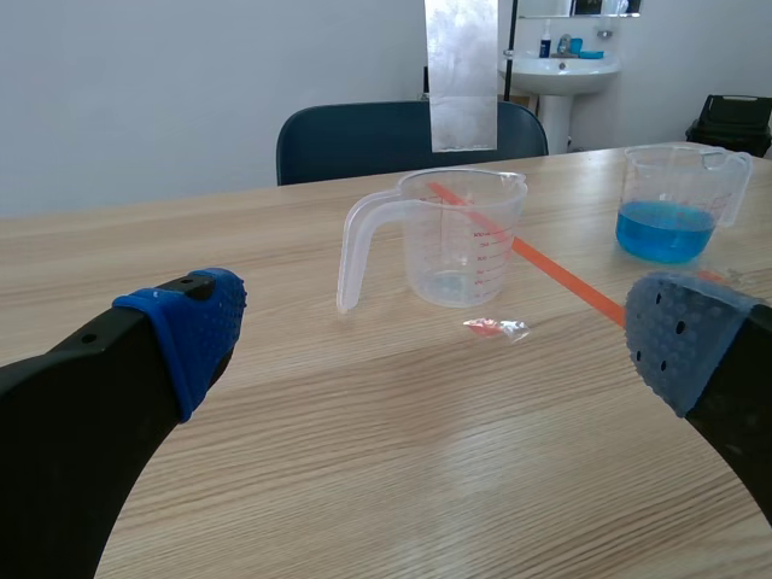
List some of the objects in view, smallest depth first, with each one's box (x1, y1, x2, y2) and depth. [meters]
1. clear plastic measuring cup: [338, 168, 527, 312], 0.309 m
2. small foil wrapper: [463, 318, 531, 344], 0.334 m
3. clear plastic measuring cup: [616, 144, 753, 263], 0.388 m
4. dark blue chair: [276, 101, 548, 185], 0.722 m
5. black trash bin: [686, 95, 772, 157], 2.121 m
6. white sink: [511, 52, 621, 154], 2.240 m
7. silver faucet: [556, 34, 572, 55], 2.422 m
8. soap bottle: [539, 19, 551, 58], 2.430 m

